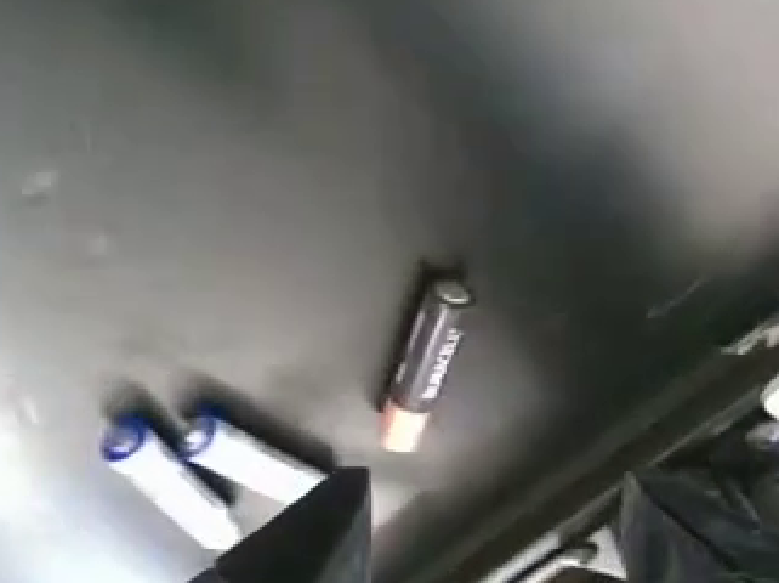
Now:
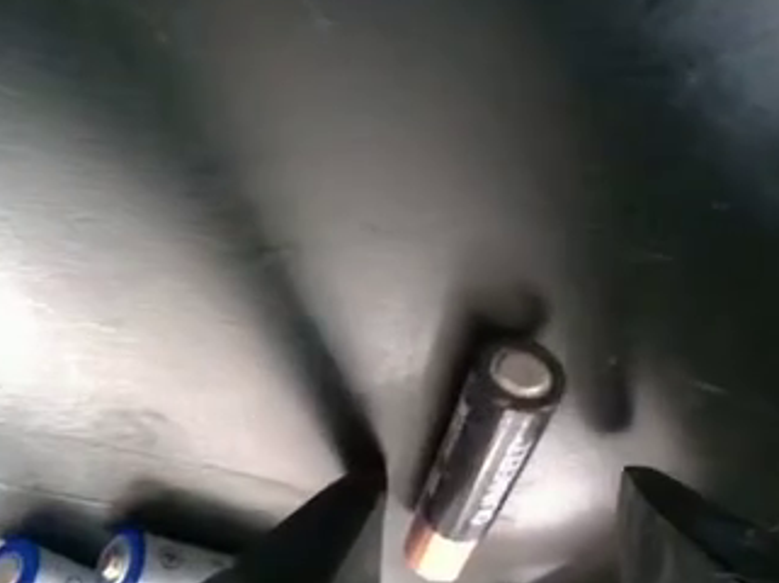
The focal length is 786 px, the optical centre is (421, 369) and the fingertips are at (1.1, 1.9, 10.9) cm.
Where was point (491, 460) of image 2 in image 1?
[434, 344]
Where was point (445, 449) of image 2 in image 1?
[408, 348]
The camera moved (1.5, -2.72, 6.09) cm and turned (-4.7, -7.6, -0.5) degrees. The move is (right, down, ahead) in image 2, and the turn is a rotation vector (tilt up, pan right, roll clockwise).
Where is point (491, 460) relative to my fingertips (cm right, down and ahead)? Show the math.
In image 1: (434, 344)
Lens distortion: small
With the camera's turn undone = (434, 344) rotated by (4.7, 7.6, 0.5) degrees = (540, 279)
Disparity in y = 279 - 460 = -181 px
Pixels from centre = 279 - 369 = -90 px
Depth = (focal length * move down - pixels from centre * move ahead) / disparity = (786 * (-2.72) - (-90) * 6.09) / (-181) = (-2137.92 - (-548.1)) / (-181) = -1589.82 / (-181) = 8.8 cm
Right of the camera = (x - centre x) * depth / focal length = (491 - 421) * 8.8 / 786 = 0.8 cm
Down from the camera = (y - centre y) * depth / focal length = (460 - 369) * 8.8 / 786 = 1.0 cm
From the fingertips = (right, down, depth) - fingertips = (0.8, 1.0, 8.8) - (1.1, 1.9, 10.9) = (-0.3, -0.9, -2.1) cm
Between the fingers? maybe
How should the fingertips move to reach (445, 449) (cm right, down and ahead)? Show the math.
In image 1: (408, 348)
Lens distortion: small
With the camera's turn undone = (408, 348) rotated by (4.7, 7.6, 0.5) degrees = (513, 283)
Disparity in y = 283 - 449 = -166 px
Pixels from centre = 283 - 369 = -86 px
Depth = (focal length * move down - pixels from centre * move ahead) / disparity = (786 * (-2.72) - (-86) * 6.09) / (-166) = (-2137.92 - (-523.74)) / (-166) = -1614.18 / (-166) = 9.7 cm
Right of the camera = (x - centre x) * depth / focal length = (445 - 421) * 9.7 / 786 = 0.3 cm
Down from the camera = (y - centre y) * depth / focal length = (449 - 369) * 9.7 / 786 = 1.0 cm
From the fingertips = (right, down, depth) - fingertips = (0.3, 1.0, 9.7) - (1.1, 1.9, 10.9) = (-0.8, -0.9, -1.2) cm
Between the fingers? maybe
